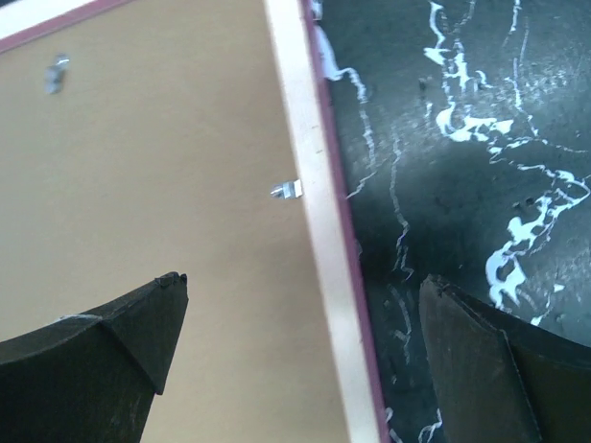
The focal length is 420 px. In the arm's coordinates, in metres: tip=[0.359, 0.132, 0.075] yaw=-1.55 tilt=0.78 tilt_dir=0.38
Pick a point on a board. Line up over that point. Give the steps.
Board: at (106, 192)
Spot straight below the gripper: (344, 251)
Gap right in the picture ~ -0.142 m
Gap up in the picture ~ 0.028 m
Picture right, in the arm's axes = (cos(yaw), sin(yaw)) = (cos(-1.55), sin(-1.55)) = (0.021, -1.000)
Picture up, in the arm's axes = (-sin(yaw), cos(yaw)) = (1.000, 0.021)
Move = gap right * picture right + gap up * picture up = -0.142 * (0.021, -1.000) + 0.028 * (1.000, 0.021) = (0.025, 0.143) m
New position = tip + move = (0.359, 0.132) + (0.025, 0.143) = (0.384, 0.275) m
Distance to move = sqrt(0.025**2 + 0.143**2) = 0.145 m
Lined up before moving (within 0.02 m)? 0.145 >= 0.02, so no
